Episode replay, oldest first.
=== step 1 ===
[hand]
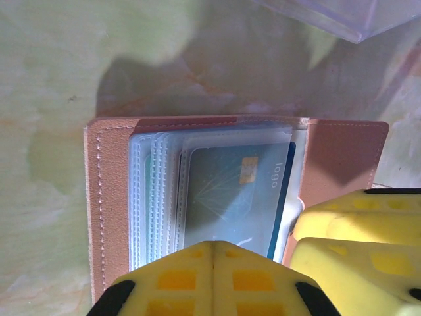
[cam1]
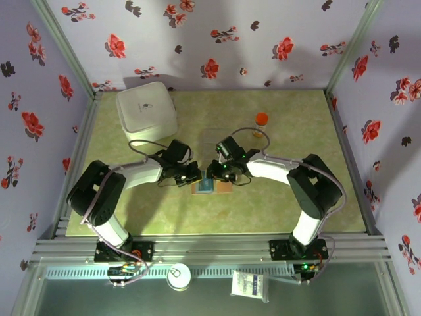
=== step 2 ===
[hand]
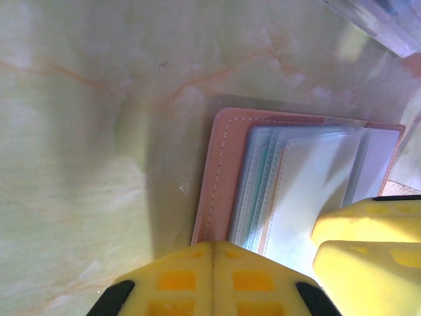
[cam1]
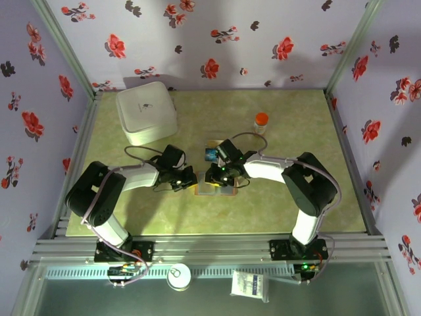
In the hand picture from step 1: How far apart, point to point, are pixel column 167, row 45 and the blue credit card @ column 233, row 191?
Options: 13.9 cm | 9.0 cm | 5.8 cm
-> 5.8 cm
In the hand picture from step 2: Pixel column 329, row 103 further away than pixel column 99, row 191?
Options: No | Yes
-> Yes
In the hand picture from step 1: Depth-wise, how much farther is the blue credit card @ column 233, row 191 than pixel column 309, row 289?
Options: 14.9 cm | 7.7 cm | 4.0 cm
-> 4.0 cm
